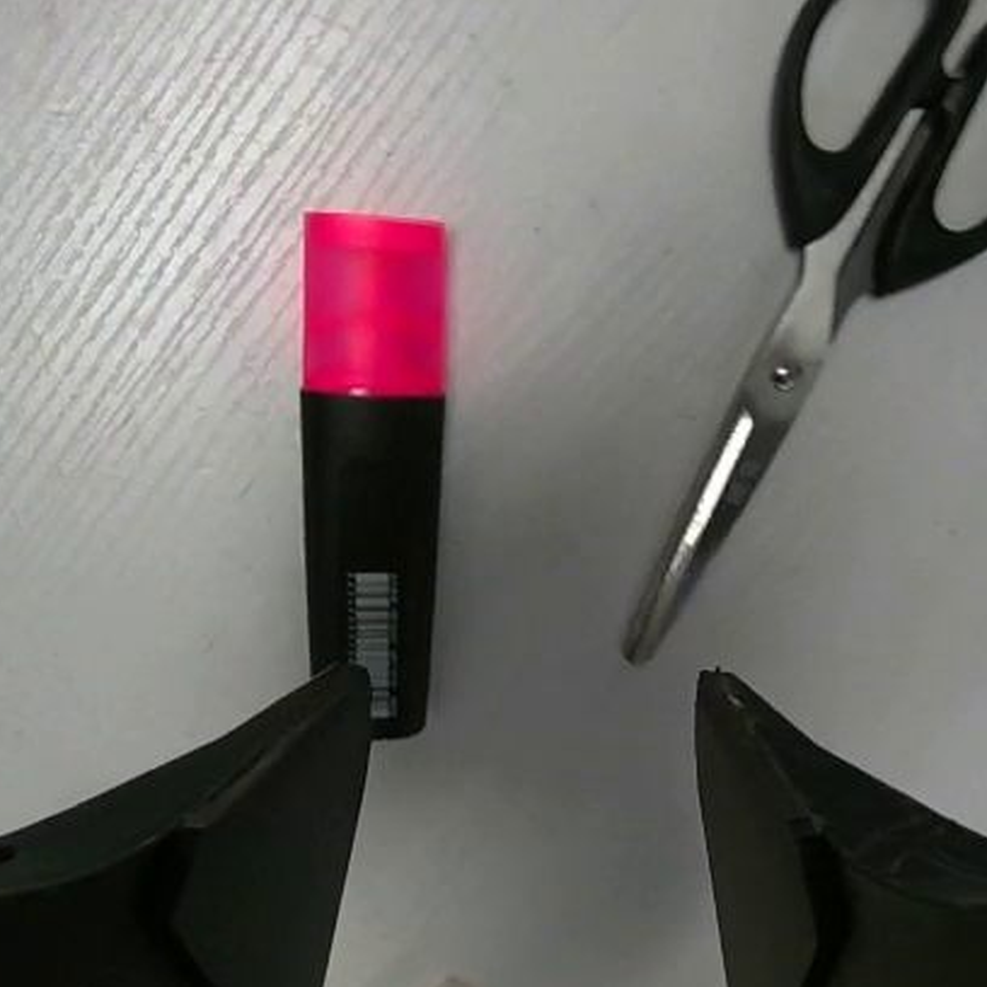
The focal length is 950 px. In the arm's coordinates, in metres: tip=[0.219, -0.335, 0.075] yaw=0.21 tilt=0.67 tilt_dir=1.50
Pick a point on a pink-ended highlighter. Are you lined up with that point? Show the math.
Pink-ended highlighter: at (373, 274)
Going straight down, the gripper lands at: (480, 595)
Gap right in the picture ≈ -0.020 m
Gap up in the picture ≈ 0.066 m
Picture right, in the arm's axes = (cos(yaw), sin(yaw)) = (cos(0.21), sin(0.21)) = (0.978, 0.208)
Picture up, in the arm's axes = (-sin(yaw), cos(yaw)) = (-0.208, 0.978)
Move = gap right × picture right + gap up × picture up = -0.020 × (0.978, 0.208) + 0.066 × (-0.208, 0.978) = (-0.033, 0.060) m
New position = tip + move = (0.219, -0.335) + (-0.033, 0.060) = (0.186, -0.275) m
Distance to move = √((-0.033)² + 0.060²) = 0.068 m
Lined up (within 0.02 m)? 0.068 ≥ 0.02, so no
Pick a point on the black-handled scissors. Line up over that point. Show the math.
Black-handled scissors: at (905, 247)
Going straight down, the gripper lands at: (480, 595)
Gap right in the picture ≈ 0.091 m
Gap up in the picture ≈ 0.073 m
Picture right, in the arm's axes = (cos(yaw), sin(yaw)) = (cos(0.21), sin(0.21)) = (0.978, 0.208)
Picture up, in the arm's axes = (-sin(yaw), cos(yaw)) = (-0.208, 0.978)
Move = gap right × picture right + gap up × picture up = 0.091 × (0.978, 0.208) + 0.073 × (-0.208, 0.978) = (0.074, 0.090) m
New position = tip + move = (0.219, -0.335) + (0.074, 0.090) = (0.293, -0.245) m
Distance to move = √(0.074² + 0.090²) = 0.117 m
Already lined up (within 0.02 m)? 0.117 ≥ 0.02, so no
